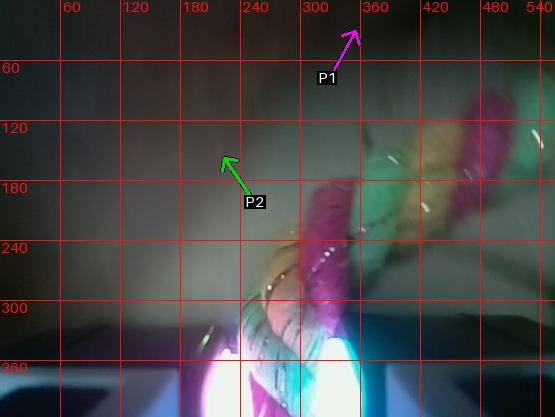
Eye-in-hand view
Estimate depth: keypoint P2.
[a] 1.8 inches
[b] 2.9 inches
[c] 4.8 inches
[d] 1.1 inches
b
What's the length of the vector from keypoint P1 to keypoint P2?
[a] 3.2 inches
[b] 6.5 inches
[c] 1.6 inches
c
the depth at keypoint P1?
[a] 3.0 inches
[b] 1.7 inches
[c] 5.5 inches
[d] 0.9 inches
a
